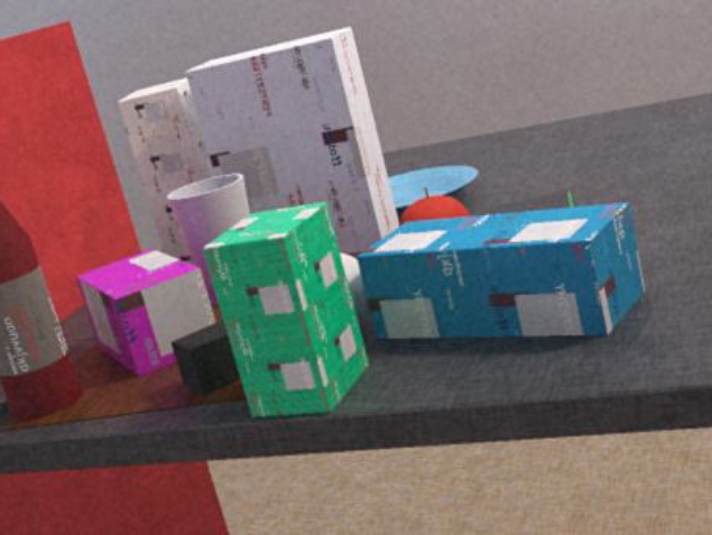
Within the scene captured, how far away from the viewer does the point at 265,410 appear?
79.4cm

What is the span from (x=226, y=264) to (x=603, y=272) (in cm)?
25.8

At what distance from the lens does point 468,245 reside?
0.83 metres

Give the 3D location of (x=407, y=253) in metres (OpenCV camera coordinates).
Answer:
(0.038, -0.010, 0.848)

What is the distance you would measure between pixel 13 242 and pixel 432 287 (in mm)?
329

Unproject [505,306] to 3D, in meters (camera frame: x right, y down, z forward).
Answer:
(0.107, 0.028, 0.821)

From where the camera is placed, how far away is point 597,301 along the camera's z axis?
2.565ft

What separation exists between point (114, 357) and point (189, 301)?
0.11 m

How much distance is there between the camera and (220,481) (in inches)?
112.22

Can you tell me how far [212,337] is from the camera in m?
0.86

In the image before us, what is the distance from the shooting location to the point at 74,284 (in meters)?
1.66

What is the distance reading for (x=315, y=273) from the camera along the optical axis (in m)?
0.78

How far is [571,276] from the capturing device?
0.79m

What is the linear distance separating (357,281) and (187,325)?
0.16 metres

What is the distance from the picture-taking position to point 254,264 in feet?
2.48

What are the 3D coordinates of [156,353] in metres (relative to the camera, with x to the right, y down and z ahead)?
(-0.168, 0.072, 0.946)
